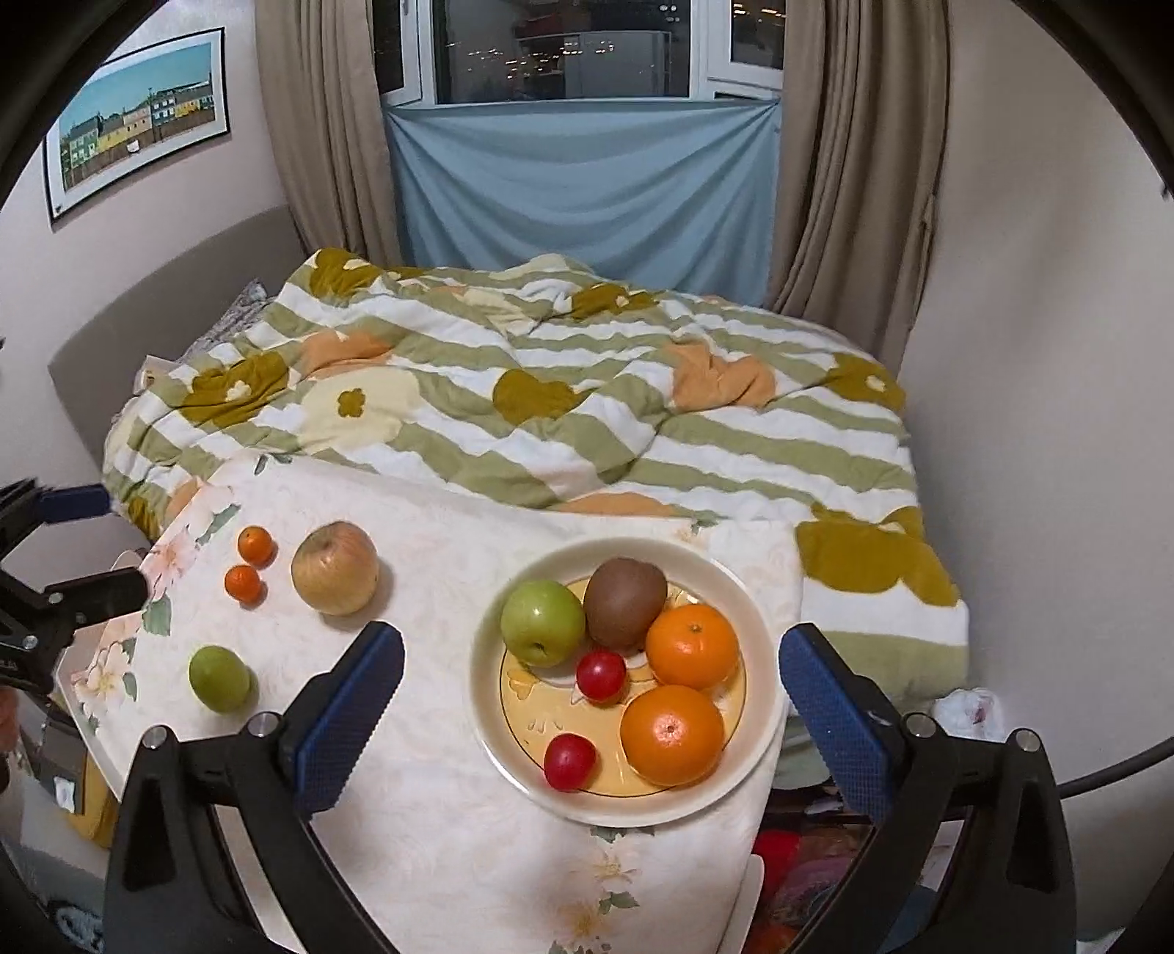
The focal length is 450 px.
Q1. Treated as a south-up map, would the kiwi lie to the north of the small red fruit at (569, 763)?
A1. no

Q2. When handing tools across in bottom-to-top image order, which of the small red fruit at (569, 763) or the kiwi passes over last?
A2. the kiwi

